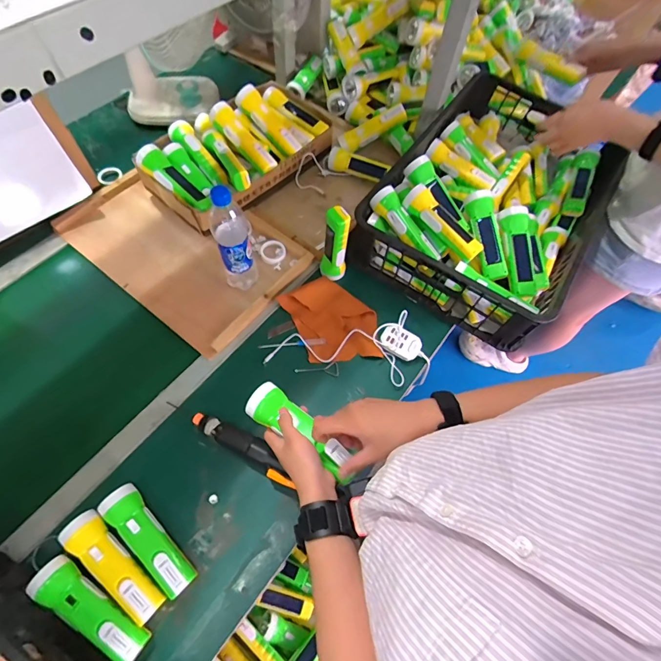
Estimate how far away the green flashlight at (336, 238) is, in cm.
74.8
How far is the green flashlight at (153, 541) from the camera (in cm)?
55.8
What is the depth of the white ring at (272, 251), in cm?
82.7
